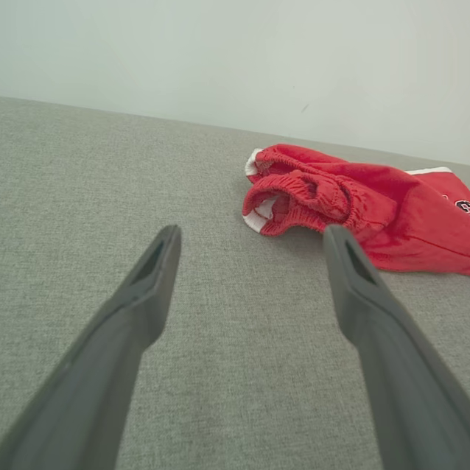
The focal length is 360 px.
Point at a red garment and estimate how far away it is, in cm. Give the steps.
Position in the image: (423, 227)
Endpoints: (391, 269), (405, 172)
Size in the image = √((405 - 391)² + (269 - 172)²) = 98 px
True size ≈ 7.3 cm
Depth = focal length × true size / size in the image = 360 × 7.3 / 98 = 26.8 cm
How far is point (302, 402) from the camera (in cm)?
17.6
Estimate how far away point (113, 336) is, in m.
0.070
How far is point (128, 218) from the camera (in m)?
0.241
